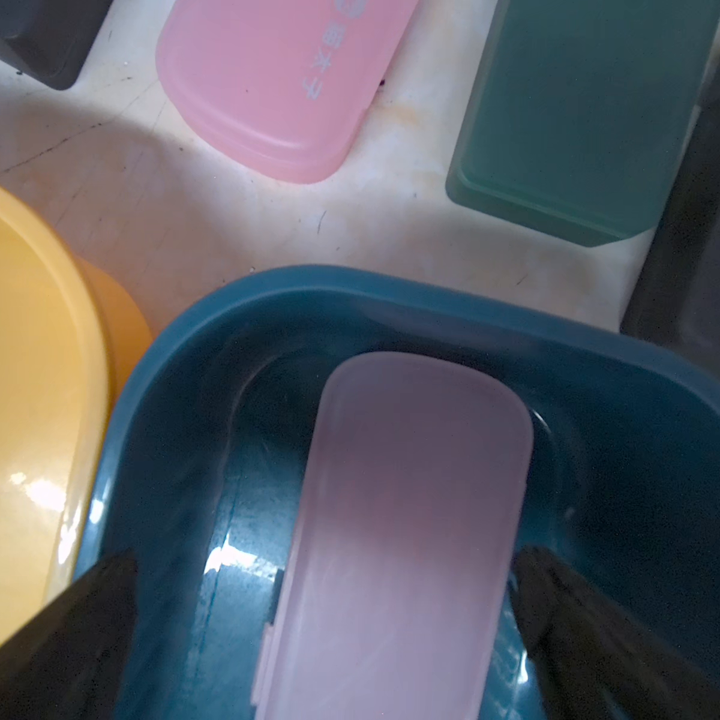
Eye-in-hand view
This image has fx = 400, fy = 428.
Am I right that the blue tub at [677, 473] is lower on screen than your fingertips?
No.
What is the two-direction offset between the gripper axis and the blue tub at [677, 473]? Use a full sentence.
Lining the jaws up with the blue tub at [677, 473] requires a translation of 10.1 cm to the right and 0.5 cm up.
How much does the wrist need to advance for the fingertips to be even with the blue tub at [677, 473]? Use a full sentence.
Along the tool axis, the blue tub at [677, 473] sits beyond the tool tip by 3.2 cm.
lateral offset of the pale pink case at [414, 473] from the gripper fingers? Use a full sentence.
Laterally, the pale pink case at [414, 473] lies away from the gripper tips by 2.7 cm to the right.
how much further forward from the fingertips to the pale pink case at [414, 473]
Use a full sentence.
Counting only the direction the gripper points, the pale pink case at [414, 473] is ahead of the jaw tips by 4.4 cm.
